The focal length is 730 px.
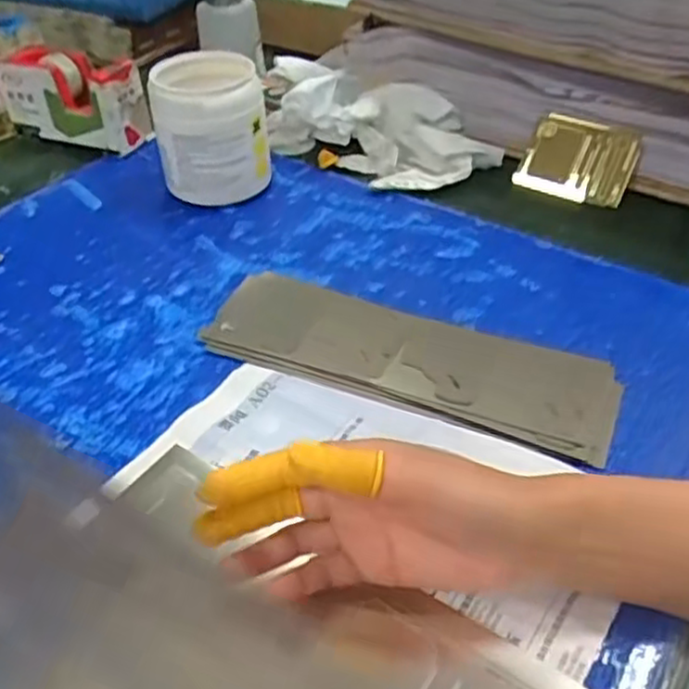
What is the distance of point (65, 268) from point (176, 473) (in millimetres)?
242

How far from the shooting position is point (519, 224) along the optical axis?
637 mm

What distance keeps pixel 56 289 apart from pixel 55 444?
0.16 m

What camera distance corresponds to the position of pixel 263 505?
0.35 m

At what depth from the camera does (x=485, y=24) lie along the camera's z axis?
2.087 ft

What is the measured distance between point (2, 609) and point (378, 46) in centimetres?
58.7

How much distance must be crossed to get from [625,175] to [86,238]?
0.47 metres

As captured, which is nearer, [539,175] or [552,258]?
[552,258]

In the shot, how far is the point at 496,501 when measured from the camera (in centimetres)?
31.9

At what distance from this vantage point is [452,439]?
45.4cm

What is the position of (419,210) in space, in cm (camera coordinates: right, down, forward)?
(6.6, -11.7, 64.1)

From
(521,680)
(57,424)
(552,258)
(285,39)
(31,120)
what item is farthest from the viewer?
(285,39)

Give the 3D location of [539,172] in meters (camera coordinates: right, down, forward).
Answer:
(0.187, -0.165, 0.703)

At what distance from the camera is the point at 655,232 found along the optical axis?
61.7 cm

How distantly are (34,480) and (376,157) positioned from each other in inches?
16.63

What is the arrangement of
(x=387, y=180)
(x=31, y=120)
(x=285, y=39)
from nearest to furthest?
(x=387, y=180) → (x=31, y=120) → (x=285, y=39)

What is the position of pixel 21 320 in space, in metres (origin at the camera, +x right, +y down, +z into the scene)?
(-0.240, -0.018, 0.543)

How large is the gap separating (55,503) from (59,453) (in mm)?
37

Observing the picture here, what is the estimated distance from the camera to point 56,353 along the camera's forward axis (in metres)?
0.51

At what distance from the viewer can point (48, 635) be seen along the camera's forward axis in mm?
357

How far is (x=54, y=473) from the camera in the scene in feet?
1.42

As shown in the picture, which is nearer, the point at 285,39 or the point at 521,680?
the point at 521,680

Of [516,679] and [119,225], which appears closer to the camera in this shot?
[516,679]
